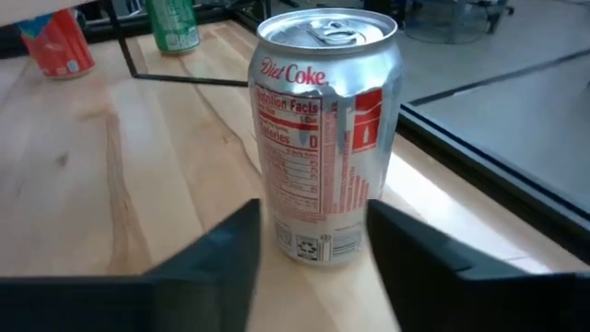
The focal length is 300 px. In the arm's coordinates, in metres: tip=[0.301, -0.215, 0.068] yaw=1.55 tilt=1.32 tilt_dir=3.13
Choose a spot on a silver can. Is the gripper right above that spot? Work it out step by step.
Silver can: at (324, 70)
Going straight down, the gripper lands at: (317, 312)
Gap right in the picture ≈ 0.002 m
Gap up in the picture ≈ 0.024 m
Picture right, in the arm's axes = (cos(yaw), sin(yaw)) = (cos(1.55), sin(1.55)) = (0.021, 1.000)
Picture up, in the arm's axes = (-sin(yaw), cos(yaw)) = (-1.000, 0.021)
Move = gap right × picture right + gap up × picture up = 0.002 × (0.021, 1.000) + 0.024 × (-1.000, 0.021) = (-0.024, 0.003) m
Goal = tip + move = (0.301, -0.215) + (-0.024, 0.003) = (0.277, -0.212) m
Length of the move = √((-0.024)² + 0.003²) = 0.024 m
Lined up (within 0.02 m)? 0.024 ≥ 0.02, so no
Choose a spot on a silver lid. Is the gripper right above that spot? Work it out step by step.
Silver lid: at (335, 29)
Going straight down, the gripper lands at: (317, 312)
Gap right in the picture ≈ 0.007 m
Gap up in the picture ≈ 0.046 m
Picture right, in the arm's axes = (cos(yaw), sin(yaw)) = (cos(1.55), sin(1.55)) = (0.021, 1.000)
Picture up, in the arm's axes = (-sin(yaw), cos(yaw)) = (-1.000, 0.021)
Move = gap right × picture right + gap up × picture up = 0.007 × (0.021, 1.000) + 0.046 × (-1.000, 0.021) = (-0.046, 0.008) m
Goal = tip + move = (0.301, -0.215) + (-0.046, 0.008) = (0.255, -0.207) m
Length of the move = √((-0.046)² + 0.008²) = 0.047 m
Lined up (within 0.02 m)? 0.047 ≥ 0.02, so no
